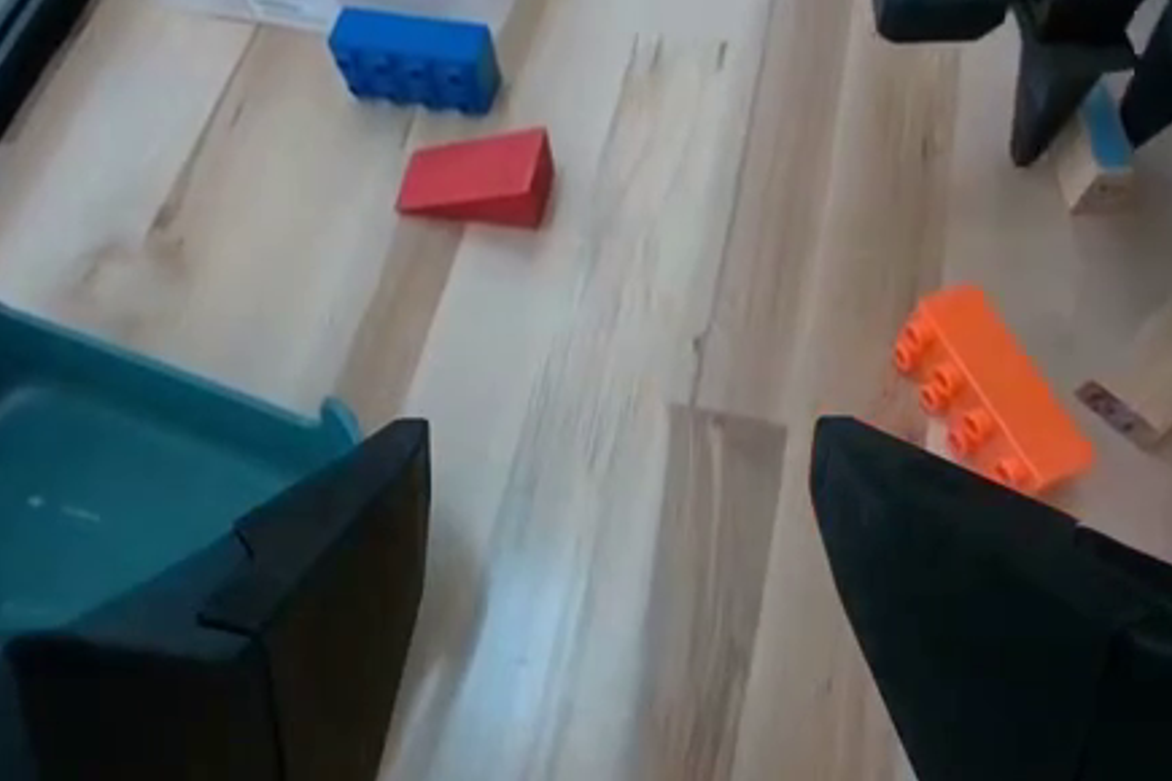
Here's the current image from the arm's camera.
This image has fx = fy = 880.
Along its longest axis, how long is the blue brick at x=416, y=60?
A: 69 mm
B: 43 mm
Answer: A
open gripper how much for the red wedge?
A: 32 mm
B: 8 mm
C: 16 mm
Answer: A
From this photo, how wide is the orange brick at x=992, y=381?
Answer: 33 mm
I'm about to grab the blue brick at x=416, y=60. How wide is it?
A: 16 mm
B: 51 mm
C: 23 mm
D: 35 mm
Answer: D
